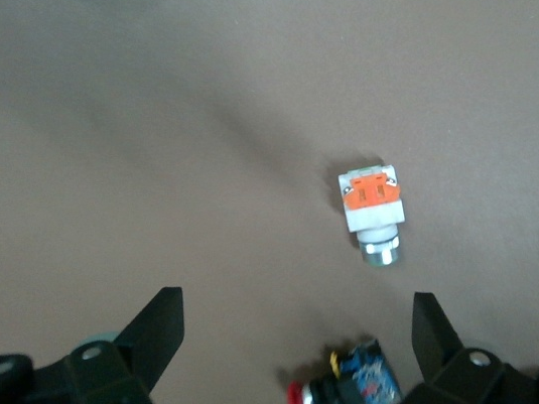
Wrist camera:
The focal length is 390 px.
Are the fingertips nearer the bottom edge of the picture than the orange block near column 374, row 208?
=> Yes.
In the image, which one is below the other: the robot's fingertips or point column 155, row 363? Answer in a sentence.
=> In the image, point column 155, row 363 is below the robot's fingertips.
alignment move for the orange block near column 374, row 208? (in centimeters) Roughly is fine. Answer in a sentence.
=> Before approaching the orange block near column 374, row 208, the arm must first move 4 cm to the right and 3 cm up.
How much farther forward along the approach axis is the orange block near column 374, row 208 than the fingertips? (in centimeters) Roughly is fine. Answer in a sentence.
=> In the gripper's forward direction, the gap from the tips to the orange block near column 374, row 208 measures 9 cm.
